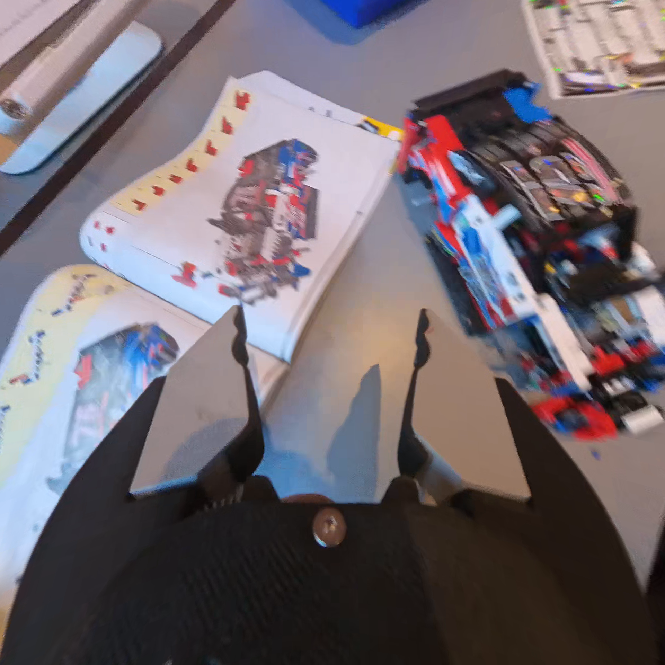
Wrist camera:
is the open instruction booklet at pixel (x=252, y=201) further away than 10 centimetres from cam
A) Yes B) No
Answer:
A
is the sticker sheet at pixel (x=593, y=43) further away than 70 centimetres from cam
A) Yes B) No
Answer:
B
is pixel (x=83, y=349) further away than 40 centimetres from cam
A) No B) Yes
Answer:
A
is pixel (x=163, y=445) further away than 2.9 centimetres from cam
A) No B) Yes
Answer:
B
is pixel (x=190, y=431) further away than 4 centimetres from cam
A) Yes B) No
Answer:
A
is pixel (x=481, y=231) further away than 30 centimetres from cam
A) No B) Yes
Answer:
A
